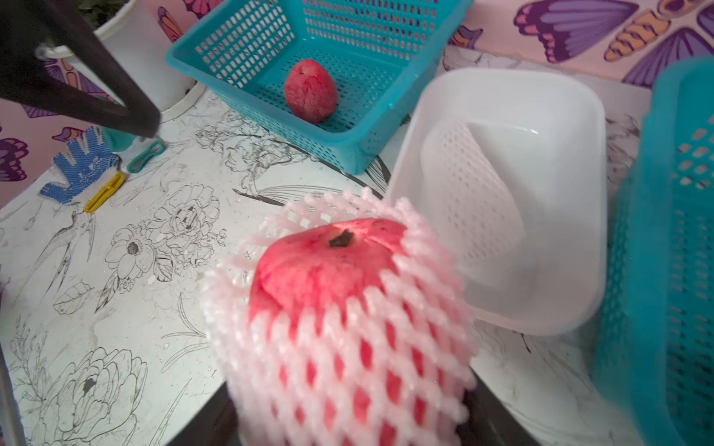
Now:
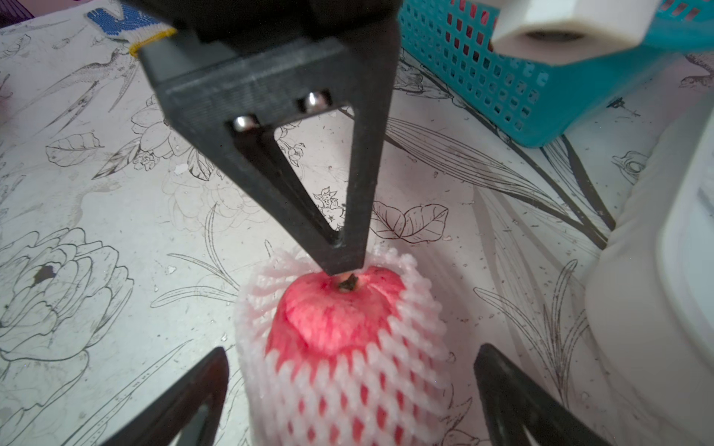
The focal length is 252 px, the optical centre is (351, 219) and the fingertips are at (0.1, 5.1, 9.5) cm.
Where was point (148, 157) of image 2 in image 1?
[126, 282]
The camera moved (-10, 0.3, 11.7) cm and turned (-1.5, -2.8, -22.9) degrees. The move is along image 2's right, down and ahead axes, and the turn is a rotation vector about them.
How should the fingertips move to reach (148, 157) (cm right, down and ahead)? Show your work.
In image 1: (126, 282)
Lens distortion: small, but non-square pixels can throw off triangulation
Depth ~ 22.7 cm
Right of the camera ~ -18.4 cm
Down from the camera ~ -5.2 cm
Offset = (right, down, depth) - fingertips = (-18.4, -5.2, 22.7) - (0.1, 5.1, 9.5) = (-18.5, -10.3, 13.2) cm
Is that point where the fingertips would close? no
